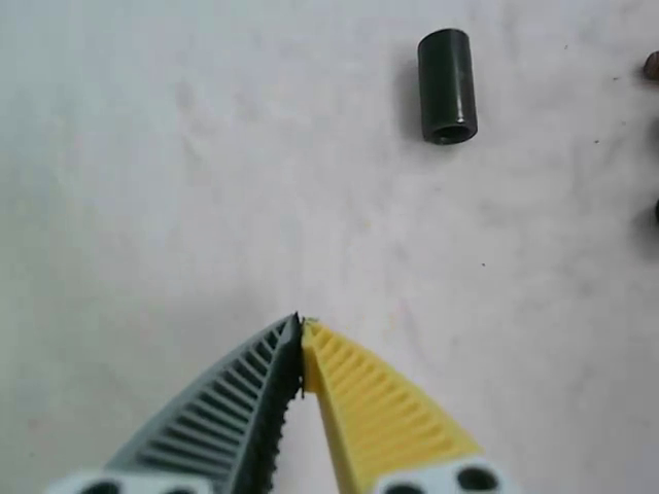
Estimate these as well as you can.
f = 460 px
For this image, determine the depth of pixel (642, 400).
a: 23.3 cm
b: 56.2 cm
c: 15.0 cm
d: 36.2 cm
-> c
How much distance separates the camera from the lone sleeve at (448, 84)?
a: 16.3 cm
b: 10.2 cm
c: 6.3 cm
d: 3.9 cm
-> a
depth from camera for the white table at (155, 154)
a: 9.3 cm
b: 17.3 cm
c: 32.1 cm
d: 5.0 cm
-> b
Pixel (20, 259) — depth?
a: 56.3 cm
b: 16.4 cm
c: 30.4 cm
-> b
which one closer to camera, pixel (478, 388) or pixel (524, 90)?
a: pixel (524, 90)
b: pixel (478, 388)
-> b
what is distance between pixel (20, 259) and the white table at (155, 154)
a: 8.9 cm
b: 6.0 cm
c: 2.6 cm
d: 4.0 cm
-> b
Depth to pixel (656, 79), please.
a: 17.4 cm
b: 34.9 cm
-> a
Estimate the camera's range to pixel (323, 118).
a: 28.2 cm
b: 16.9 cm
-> b
